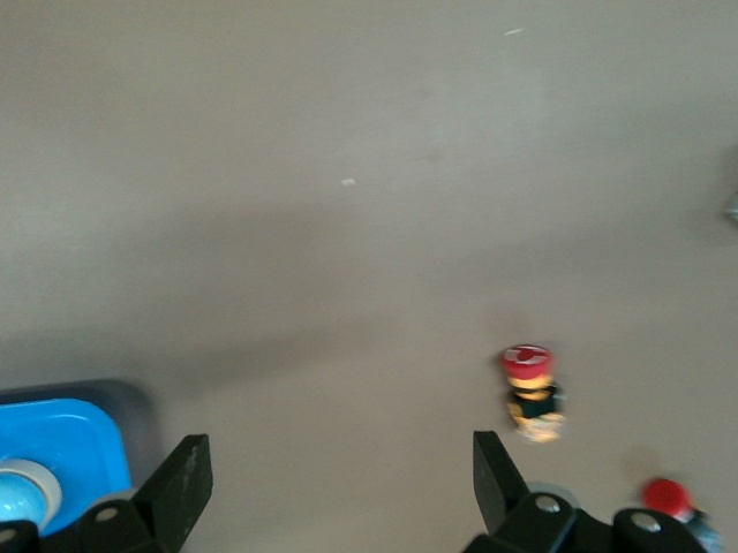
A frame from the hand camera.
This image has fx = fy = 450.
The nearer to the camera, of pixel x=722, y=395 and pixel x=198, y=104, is pixel x=198, y=104.
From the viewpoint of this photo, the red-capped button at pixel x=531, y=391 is 36.7cm away.
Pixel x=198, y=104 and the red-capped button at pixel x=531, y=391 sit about 34.1cm from each other.
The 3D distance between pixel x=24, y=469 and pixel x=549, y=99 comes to 50.5cm.
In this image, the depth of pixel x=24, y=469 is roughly 34.8cm.
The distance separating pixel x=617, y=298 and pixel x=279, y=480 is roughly 33.7cm.
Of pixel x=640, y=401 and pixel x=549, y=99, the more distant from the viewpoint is pixel x=640, y=401.
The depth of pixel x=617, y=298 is 38.9cm.
